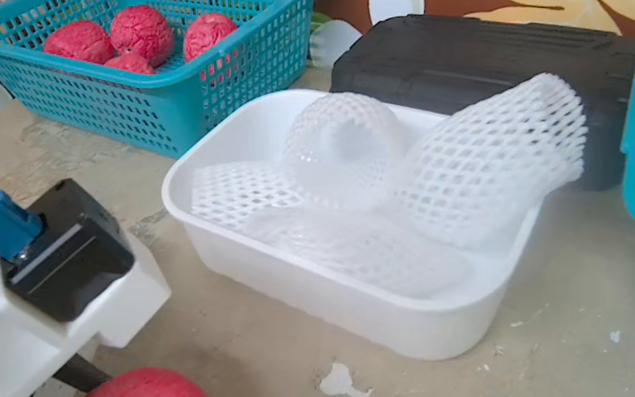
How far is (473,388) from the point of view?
29.2cm

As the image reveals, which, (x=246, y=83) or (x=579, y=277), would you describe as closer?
(x=579, y=277)

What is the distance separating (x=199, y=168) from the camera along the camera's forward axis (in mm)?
394

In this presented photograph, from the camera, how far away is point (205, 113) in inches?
18.11

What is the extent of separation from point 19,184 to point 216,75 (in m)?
0.233

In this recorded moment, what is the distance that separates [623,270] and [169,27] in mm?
546

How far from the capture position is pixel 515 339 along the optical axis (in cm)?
31.1

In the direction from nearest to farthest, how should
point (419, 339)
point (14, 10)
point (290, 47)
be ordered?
1. point (419, 339)
2. point (290, 47)
3. point (14, 10)

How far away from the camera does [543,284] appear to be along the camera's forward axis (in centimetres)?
33.7

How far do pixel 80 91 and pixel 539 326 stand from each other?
434 mm

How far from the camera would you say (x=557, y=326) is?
1.028 feet

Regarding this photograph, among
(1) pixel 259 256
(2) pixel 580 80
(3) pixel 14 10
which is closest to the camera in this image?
(1) pixel 259 256

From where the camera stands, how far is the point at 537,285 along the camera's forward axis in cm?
33.8

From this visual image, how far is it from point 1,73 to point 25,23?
9.0 cm

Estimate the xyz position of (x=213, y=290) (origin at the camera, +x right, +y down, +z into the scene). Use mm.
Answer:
(-75, 62, 374)

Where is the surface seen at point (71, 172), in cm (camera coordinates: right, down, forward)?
(-24.4, -2.4, 51.4)

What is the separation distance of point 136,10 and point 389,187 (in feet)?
1.478

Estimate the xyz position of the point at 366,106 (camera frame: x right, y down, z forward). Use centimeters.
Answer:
(3.4, -5.9, 35.7)

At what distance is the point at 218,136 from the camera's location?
0.407 meters

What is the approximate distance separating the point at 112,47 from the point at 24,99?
0.114m

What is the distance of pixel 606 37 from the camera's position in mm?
429

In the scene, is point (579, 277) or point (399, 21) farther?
point (399, 21)

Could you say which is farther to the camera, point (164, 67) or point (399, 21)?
point (164, 67)
